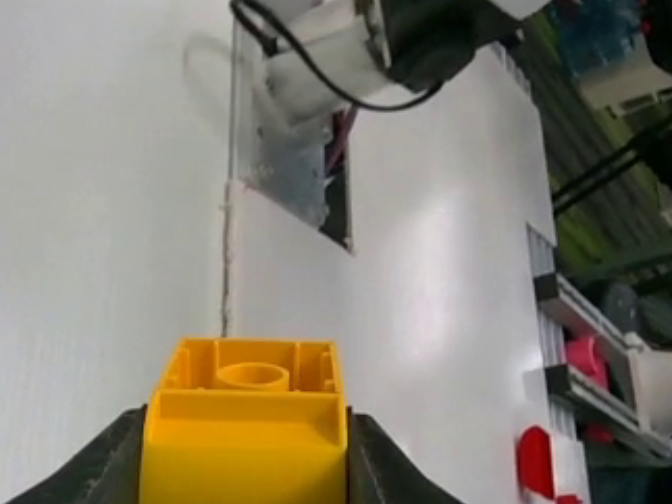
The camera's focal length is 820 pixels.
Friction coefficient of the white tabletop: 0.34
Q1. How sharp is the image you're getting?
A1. somewhat soft and blurry

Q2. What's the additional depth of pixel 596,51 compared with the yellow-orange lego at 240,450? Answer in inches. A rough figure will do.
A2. 173 inches

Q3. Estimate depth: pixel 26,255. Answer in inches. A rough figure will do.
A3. 14 inches

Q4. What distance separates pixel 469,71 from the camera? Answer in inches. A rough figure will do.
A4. 36 inches

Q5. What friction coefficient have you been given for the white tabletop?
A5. 0.34

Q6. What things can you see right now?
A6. yellow-orange brick, white table, black cable, robot arm parts, red objects

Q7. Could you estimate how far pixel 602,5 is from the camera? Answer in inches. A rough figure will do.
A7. 176 inches

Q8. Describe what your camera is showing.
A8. A yellow-orange toy brick is held between dark gripper fingers above a white tabletop, with robot hardware and a black cable at the top and a cluttered area off to the right.

